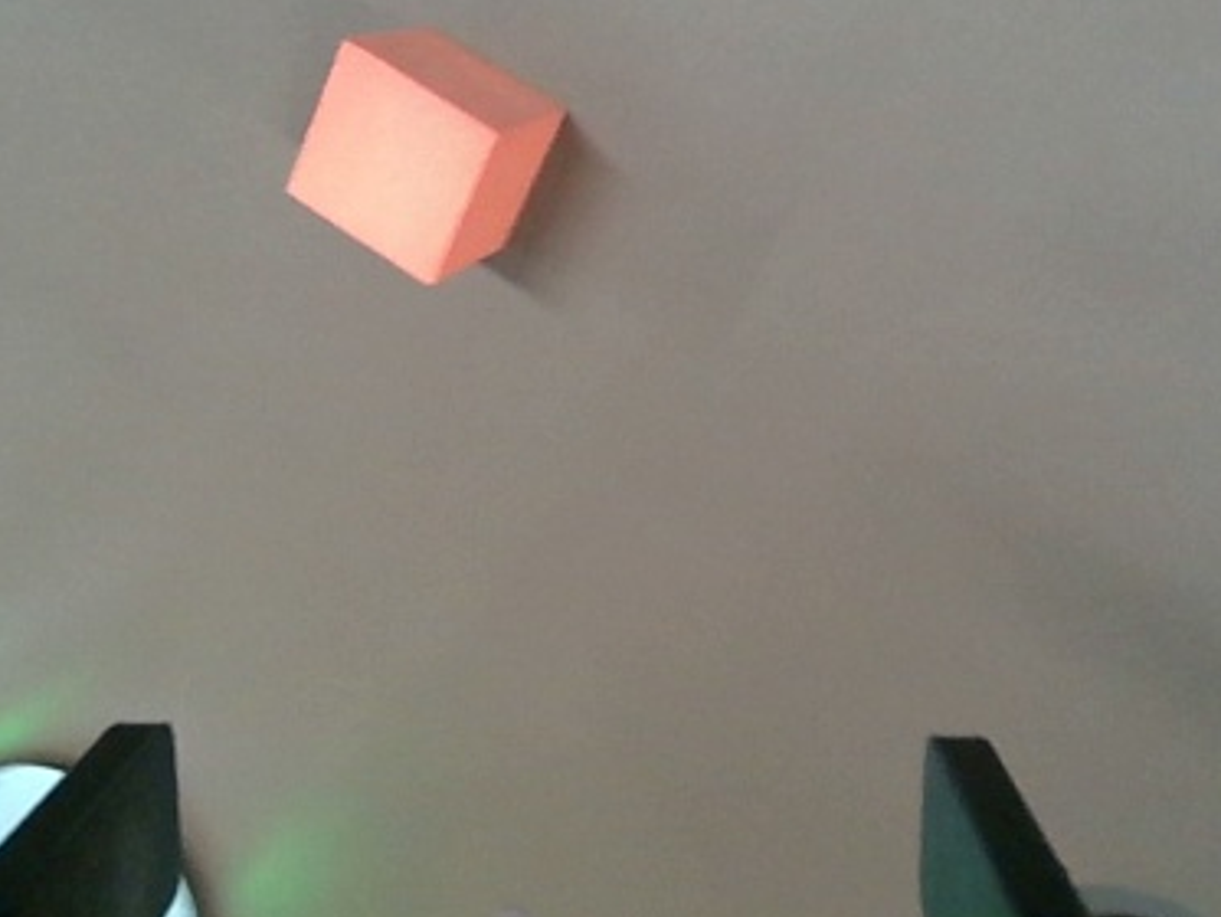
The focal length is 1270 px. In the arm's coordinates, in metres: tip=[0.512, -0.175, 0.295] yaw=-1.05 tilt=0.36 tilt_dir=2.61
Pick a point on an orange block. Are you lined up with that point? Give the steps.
Orange block: at (430, 142)
Where the gripper would land: (871, 282)
Error right in the picture ≈ -0.134 m
Error up in the picture ≈ 0.053 m
Picture right, in the arm's axes = (cos(yaw), sin(yaw)) = (cos(-1.05), sin(-1.05)) = (0.498, -0.867)
Picture up, in the arm's axes = (-sin(yaw), cos(yaw)) = (0.867, 0.498)
Move = error right · picture right + error up · picture up = -0.134 · (0.498, -0.867) + 0.053 · (0.867, 0.498) = (-0.021, 0.143) m
Goal = tip + move = (0.512, -0.175) + (-0.021, 0.143) = (0.491, -0.032) m
Length of the move = √((-0.021)² + 0.143²) = 0.145 m
Lined up (within 0.02 m)? 0.145 ≥ 0.02, so no
